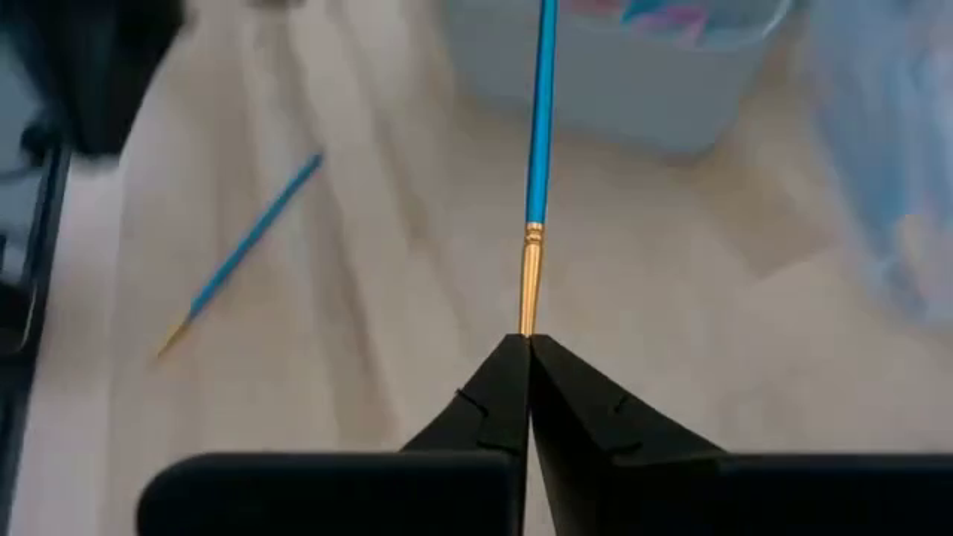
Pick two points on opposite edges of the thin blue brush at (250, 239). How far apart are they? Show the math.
Physical size ≈ 15.2 cm
Edges: (158, 354), (319, 155)
Size in the image = sqrt((319 - 158)^2 + (354 - 155)^2) = 256 px
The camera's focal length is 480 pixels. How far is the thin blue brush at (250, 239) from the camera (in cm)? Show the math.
Distance = focal length * physical size / size in the image = 480 * 15.2 / 256 = 28.5 cm
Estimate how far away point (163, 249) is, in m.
0.296
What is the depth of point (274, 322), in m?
0.258
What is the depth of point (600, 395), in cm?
7.4
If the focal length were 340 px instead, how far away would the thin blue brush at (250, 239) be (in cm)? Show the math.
Distance = focal length * physical size / size in the image = 340 * 15.2 / 256 = 20.2 cm
